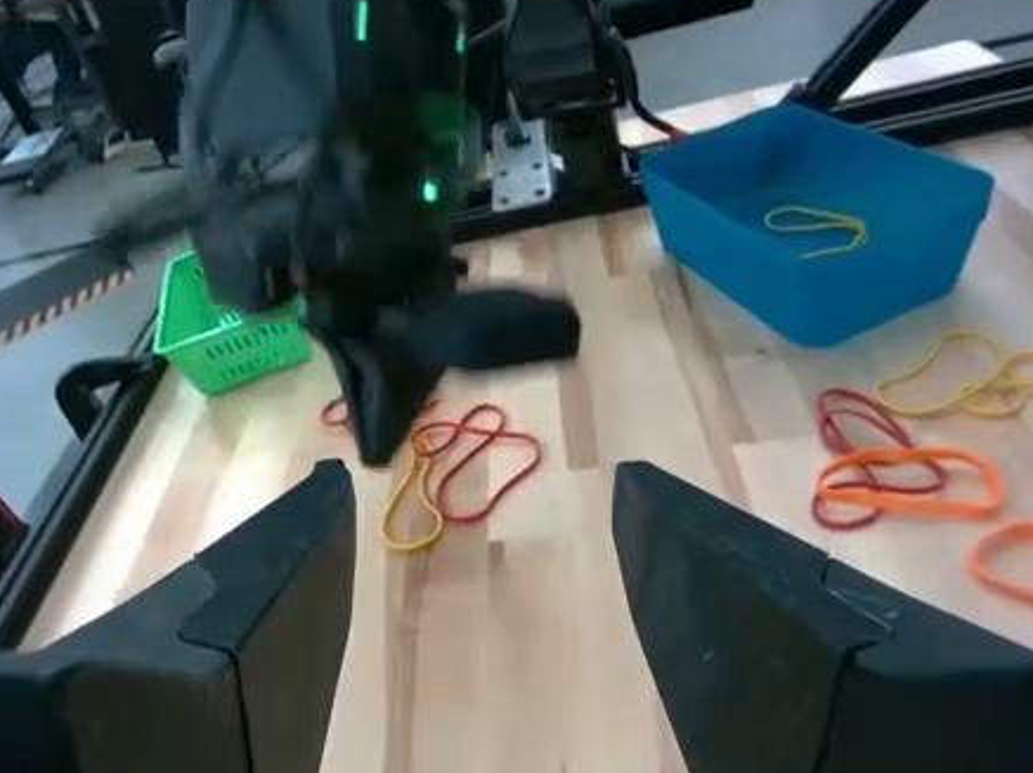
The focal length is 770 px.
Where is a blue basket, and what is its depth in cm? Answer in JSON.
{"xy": [785, 159], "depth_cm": 55.7}
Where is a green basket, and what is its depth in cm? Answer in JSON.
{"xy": [225, 351], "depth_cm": 55.3}
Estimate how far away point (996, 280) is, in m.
0.443
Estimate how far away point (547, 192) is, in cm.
63.9
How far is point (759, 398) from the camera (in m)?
0.423
